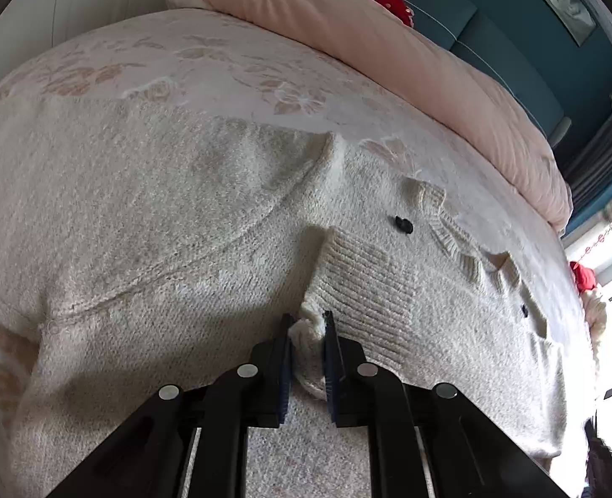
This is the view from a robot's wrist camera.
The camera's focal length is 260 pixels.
Which one's nearer, the cream knit sweater located at column 171, row 215 or the rolled pink duvet located at column 412, row 64?
the cream knit sweater
farther from camera: the collar located at column 453, row 232 or pixel column 515, row 156?
pixel column 515, row 156
Which is at a greater distance from the camera, pixel column 374, row 370 or pixel column 264, row 292?
pixel column 264, row 292
Determine the distance from the cream knit sweater located at column 171, row 215 to the collar located at column 453, row 232.
24.7 centimeters
